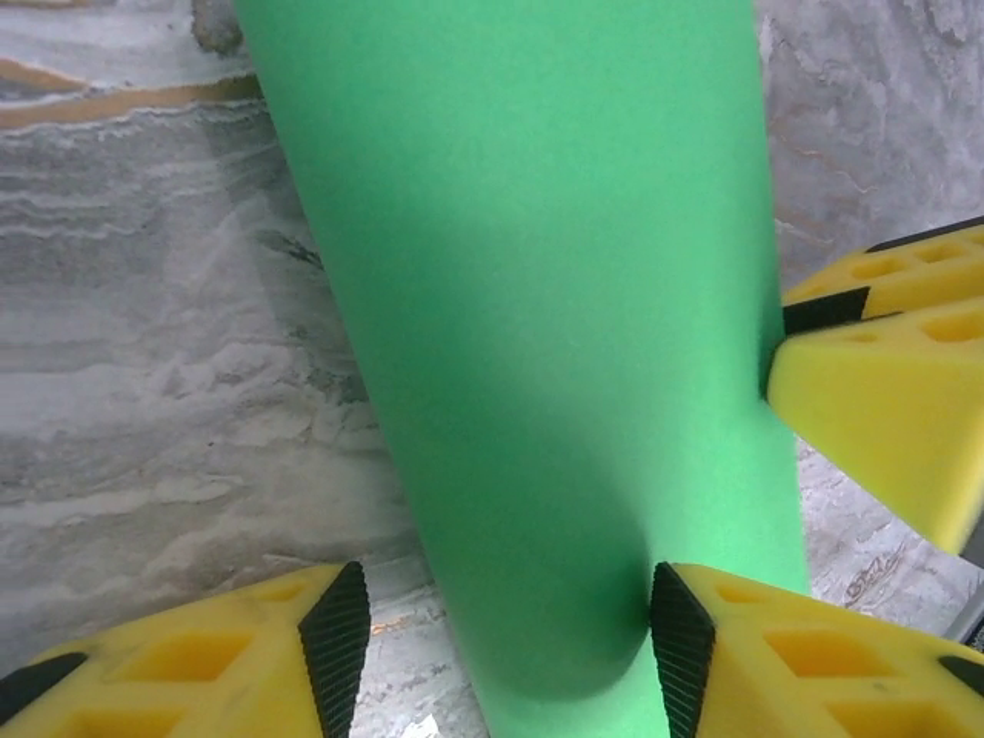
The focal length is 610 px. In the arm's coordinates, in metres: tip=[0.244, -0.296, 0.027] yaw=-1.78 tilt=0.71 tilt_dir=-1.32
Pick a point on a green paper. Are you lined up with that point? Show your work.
Green paper: pixel (586, 446)
Spot straight below the gripper: (500, 591)
Error right in the picture ≈ 0.010 m
Error up in the picture ≈ 0.024 m
Picture right, in the arm's axes = (cos(yaw), sin(yaw)) = (cos(-1.78), sin(-1.78)) = (-0.208, -0.978)
Picture up, in the arm's axes = (-sin(yaw), cos(yaw)) = (0.978, -0.208)
Move = error right · picture right + error up · picture up = 0.010 · (-0.208, -0.978) + 0.024 · (0.978, -0.208) = (0.021, -0.015) m
New position = tip + move = (0.244, -0.296) + (0.021, -0.015) = (0.265, -0.311) m
Distance to move = √(0.021² + (-0.015)²) = 0.026 m
Lined up (within 0.02 m)? 0.026 ≥ 0.02, so no
